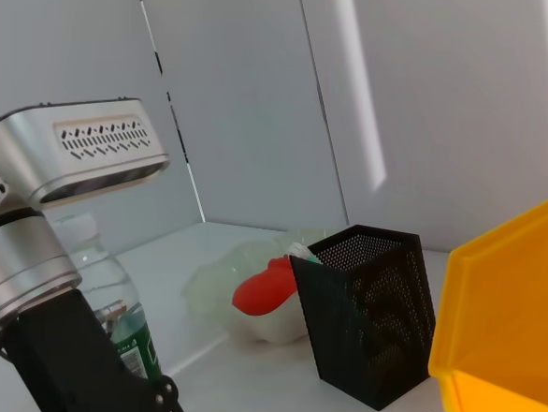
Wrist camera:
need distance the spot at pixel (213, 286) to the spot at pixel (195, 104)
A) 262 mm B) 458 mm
B
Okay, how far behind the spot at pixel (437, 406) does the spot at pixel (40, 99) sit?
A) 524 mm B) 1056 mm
A
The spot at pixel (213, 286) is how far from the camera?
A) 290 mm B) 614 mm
B
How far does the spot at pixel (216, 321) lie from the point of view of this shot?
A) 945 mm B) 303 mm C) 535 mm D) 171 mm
C
